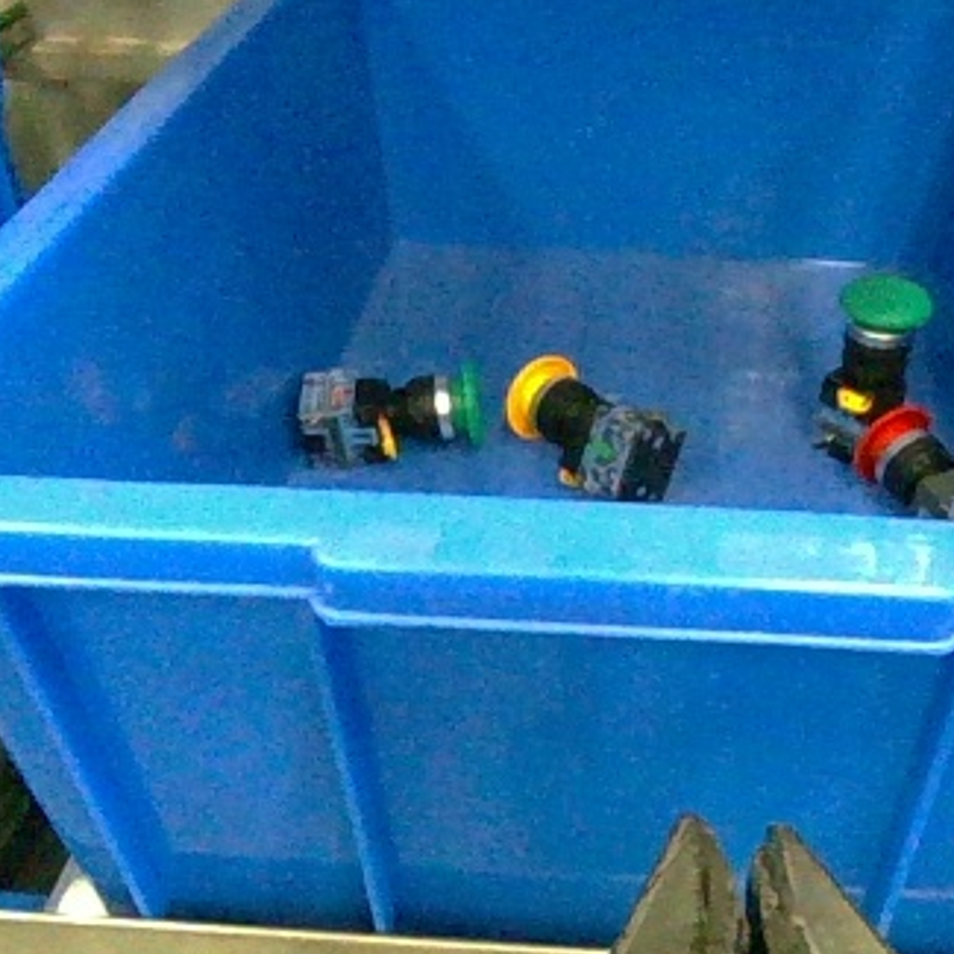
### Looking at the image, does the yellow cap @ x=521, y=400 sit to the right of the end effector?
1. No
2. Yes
1.

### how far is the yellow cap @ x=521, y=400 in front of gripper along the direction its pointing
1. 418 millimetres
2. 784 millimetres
1.

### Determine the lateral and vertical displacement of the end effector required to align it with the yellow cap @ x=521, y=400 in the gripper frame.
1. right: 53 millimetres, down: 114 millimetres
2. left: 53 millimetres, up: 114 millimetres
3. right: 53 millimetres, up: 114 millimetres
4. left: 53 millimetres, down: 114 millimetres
4.

